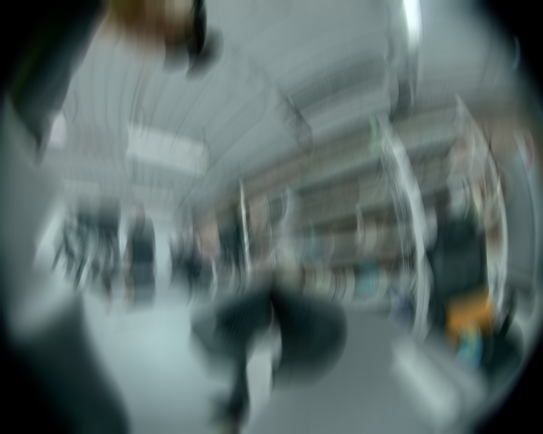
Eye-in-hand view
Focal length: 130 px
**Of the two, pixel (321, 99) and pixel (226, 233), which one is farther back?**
pixel (226, 233)

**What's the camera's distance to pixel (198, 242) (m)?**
4.51 m

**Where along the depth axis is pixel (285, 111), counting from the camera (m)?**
1.32 m

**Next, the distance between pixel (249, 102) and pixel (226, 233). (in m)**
2.20 m

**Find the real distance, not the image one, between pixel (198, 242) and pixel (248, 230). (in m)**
3.61 m

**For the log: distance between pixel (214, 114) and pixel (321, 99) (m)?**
1.30 m

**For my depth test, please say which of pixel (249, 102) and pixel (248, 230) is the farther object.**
pixel (248, 230)

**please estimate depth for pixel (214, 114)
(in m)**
1.30 m

